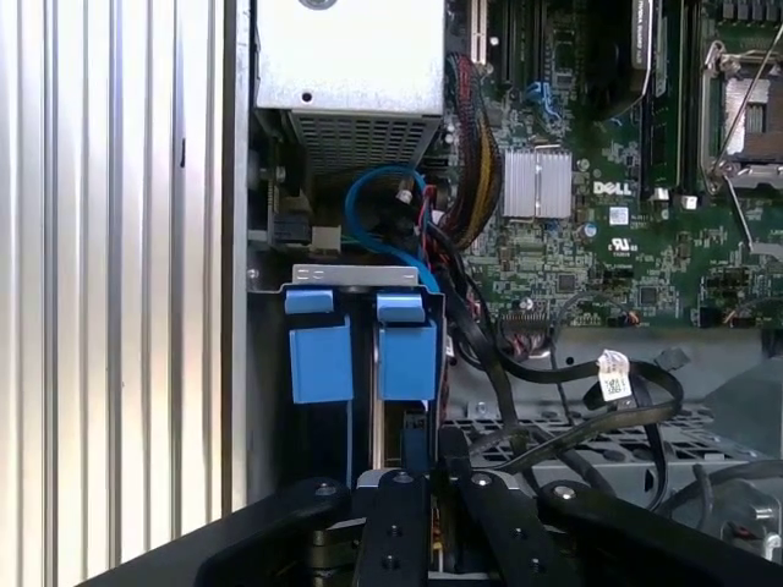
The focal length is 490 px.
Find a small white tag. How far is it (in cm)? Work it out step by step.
Location: (613, 363)
Edge pixels: (612, 352), (616, 399)
Span in the image = sqrt((616 - 612)^2 + (399 - 352)^2) = 47 px
True span: about 2.1 cm
Distance from the camera = focal length * true span / span in the image = 490 * 2.1 / 47 = 21.9 cm
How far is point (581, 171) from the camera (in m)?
0.314
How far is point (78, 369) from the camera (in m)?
0.313
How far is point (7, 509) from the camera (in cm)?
31.1
